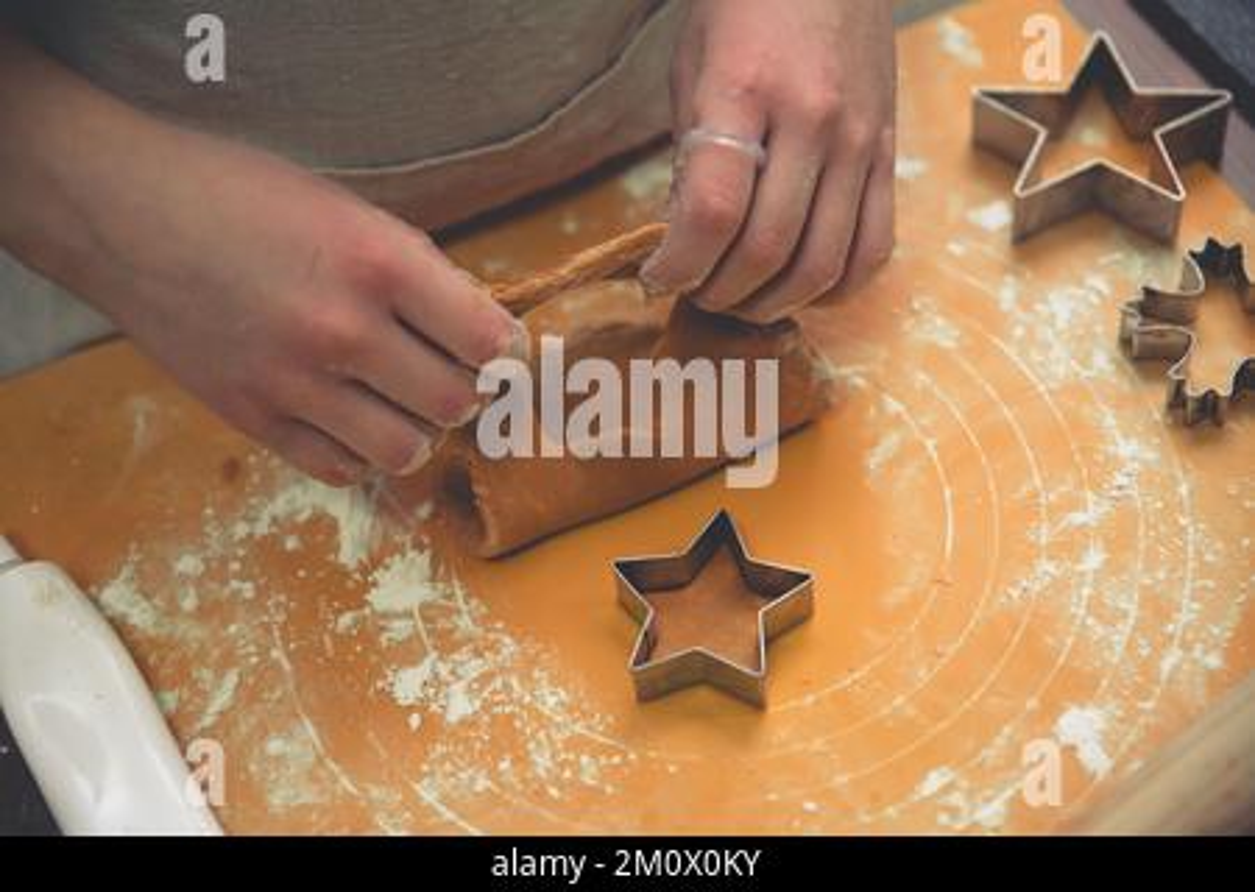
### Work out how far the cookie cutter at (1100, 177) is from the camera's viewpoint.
about 85.7cm

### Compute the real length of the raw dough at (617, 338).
about 13.1cm

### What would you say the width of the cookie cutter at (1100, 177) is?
about 9.0cm

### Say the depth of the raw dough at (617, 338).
about 80.3cm

